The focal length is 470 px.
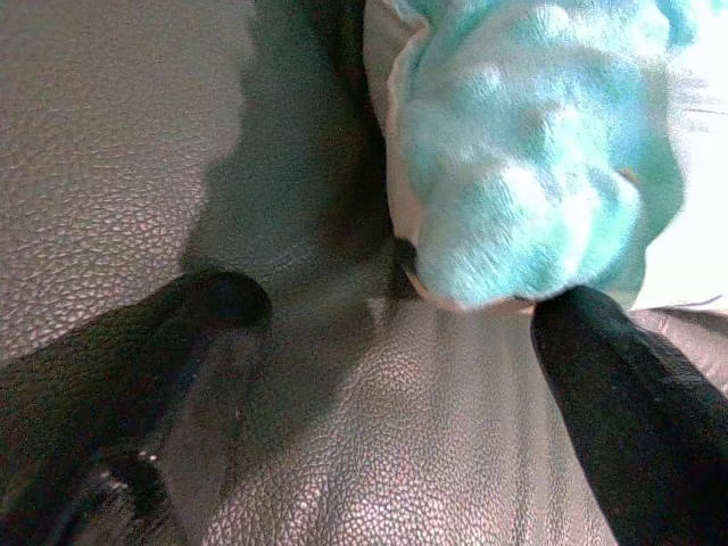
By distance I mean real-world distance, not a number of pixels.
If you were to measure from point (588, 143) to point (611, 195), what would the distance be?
0.011m

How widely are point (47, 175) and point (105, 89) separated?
0.023 metres

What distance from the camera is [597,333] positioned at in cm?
7.5

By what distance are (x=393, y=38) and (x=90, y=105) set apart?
73mm

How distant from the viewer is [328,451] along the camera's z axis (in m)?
0.102

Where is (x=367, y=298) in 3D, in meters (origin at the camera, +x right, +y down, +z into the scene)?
(-0.001, 0.008, 0.126)

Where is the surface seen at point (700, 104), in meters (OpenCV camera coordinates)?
(0.067, -0.034, 0.092)

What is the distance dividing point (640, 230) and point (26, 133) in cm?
11.8

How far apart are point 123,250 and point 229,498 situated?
52 mm

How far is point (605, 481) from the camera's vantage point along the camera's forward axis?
0.239ft

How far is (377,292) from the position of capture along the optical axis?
5.07 inches

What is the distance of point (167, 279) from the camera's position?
0.300 ft

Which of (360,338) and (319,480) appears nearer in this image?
(319,480)

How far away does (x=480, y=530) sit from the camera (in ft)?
0.393

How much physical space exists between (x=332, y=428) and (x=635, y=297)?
7.1 cm

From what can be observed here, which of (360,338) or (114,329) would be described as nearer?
(114,329)

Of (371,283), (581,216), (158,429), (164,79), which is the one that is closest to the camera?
(158,429)

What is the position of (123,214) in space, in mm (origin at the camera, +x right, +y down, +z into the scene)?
(-49, -11, 89)

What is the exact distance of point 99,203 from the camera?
0.284 feet

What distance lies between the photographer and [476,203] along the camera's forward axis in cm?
7.5

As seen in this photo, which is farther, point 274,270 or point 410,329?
point 410,329

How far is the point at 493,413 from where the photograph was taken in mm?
139

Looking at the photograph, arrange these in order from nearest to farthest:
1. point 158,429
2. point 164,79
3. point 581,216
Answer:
point 158,429, point 581,216, point 164,79
